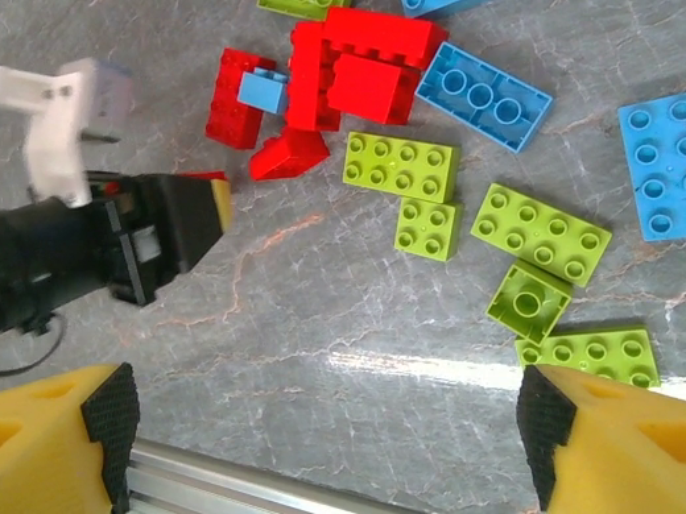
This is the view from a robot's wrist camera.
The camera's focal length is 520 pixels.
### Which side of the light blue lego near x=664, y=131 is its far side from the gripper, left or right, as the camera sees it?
right

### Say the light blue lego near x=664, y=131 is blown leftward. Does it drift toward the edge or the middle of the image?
the middle

